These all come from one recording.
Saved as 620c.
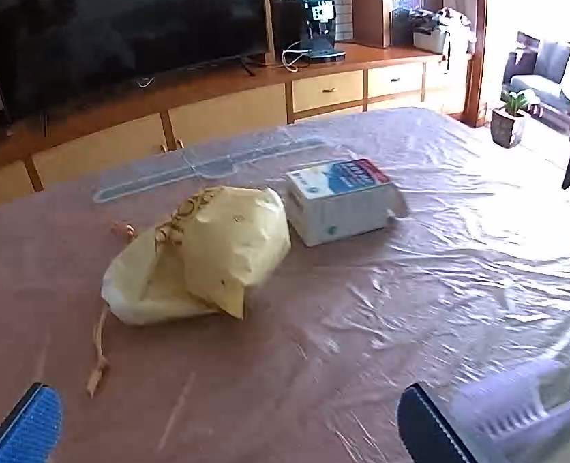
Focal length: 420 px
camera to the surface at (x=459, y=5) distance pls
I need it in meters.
The surface at (x=459, y=5) lies at roughly 2.19 m from the camera.
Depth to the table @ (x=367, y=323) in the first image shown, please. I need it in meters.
The depth of the table @ (x=367, y=323) in the first image shown is 0.26 m.
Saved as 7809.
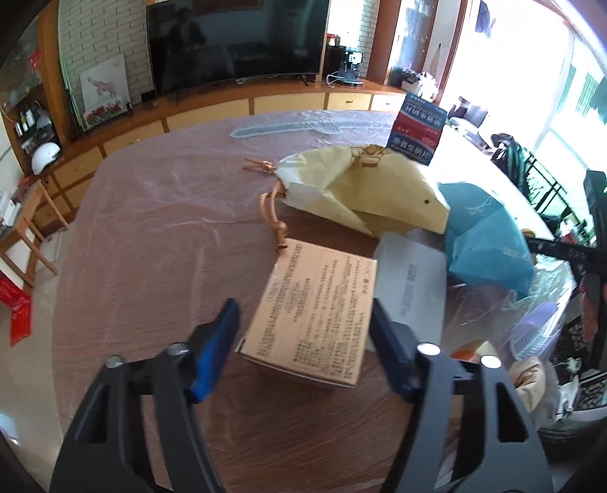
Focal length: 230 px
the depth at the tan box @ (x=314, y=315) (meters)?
The distance between the camera and the tan box @ (x=314, y=315) comes out to 0.09 m.
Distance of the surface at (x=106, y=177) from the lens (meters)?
The surface at (x=106, y=177) sits 0.21 m from the camera.
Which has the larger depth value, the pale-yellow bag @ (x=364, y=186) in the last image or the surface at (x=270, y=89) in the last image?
Out of the pale-yellow bag @ (x=364, y=186) in the last image and the surface at (x=270, y=89) in the last image, the one further from the camera is the surface at (x=270, y=89) in the last image.
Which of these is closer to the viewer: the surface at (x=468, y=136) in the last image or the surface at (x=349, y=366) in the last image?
Comparing the surface at (x=468, y=136) in the last image and the surface at (x=349, y=366) in the last image, the smaller distance from the camera belongs to the surface at (x=349, y=366) in the last image.
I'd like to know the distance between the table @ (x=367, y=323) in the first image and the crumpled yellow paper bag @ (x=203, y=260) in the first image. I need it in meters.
The estimated distance from the crumpled yellow paper bag @ (x=203, y=260) in the first image to the table @ (x=367, y=323) in the first image is 0.11 m.
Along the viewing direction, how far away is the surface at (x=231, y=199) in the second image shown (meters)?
In camera coordinates, the surface at (x=231, y=199) in the second image shown has a depth of 0.19 m.
